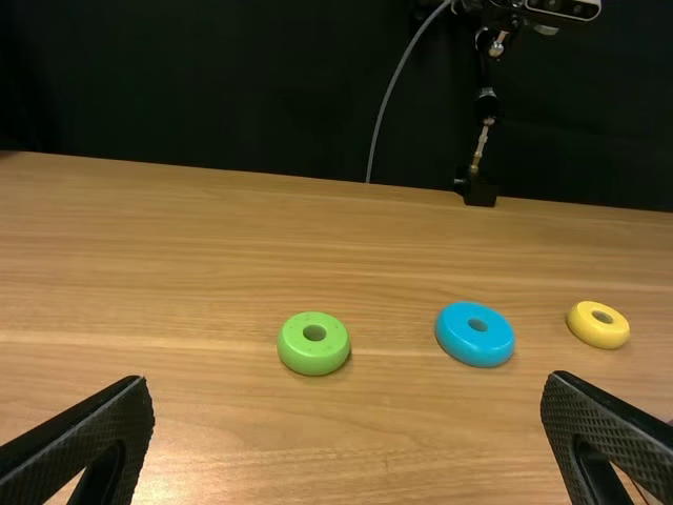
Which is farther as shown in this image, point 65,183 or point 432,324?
point 65,183

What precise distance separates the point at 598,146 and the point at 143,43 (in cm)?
77.4

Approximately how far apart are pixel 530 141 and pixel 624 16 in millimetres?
218

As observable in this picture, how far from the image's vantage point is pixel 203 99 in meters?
0.646

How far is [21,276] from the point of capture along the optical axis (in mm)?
334

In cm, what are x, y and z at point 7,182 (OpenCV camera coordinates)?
(-38.4, -7.9, 47.1)

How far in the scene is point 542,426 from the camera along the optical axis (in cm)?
27.3

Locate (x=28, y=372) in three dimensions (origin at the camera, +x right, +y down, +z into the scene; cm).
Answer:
(-19.6, 7.7, 25.6)

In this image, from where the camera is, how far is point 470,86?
2.146 ft

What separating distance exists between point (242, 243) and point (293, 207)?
10.8 cm

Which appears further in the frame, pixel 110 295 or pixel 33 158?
pixel 33 158

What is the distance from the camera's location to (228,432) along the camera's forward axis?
0.240 m

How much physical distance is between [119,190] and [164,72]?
0.242 m

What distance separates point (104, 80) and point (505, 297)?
2.113 ft

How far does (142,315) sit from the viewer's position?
0.315 metres

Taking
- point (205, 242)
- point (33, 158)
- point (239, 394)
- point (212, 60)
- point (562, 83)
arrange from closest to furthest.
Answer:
point (239, 394) < point (205, 242) < point (33, 158) < point (212, 60) < point (562, 83)

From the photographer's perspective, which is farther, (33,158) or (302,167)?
(302,167)

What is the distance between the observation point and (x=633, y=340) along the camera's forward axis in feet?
1.208

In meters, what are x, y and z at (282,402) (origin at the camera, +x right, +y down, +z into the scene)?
(-0.037, 0.097, 0.263)

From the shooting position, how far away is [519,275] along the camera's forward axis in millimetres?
442

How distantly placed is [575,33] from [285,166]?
508 millimetres

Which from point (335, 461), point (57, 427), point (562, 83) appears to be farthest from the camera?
point (562, 83)

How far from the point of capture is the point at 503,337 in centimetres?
31.9
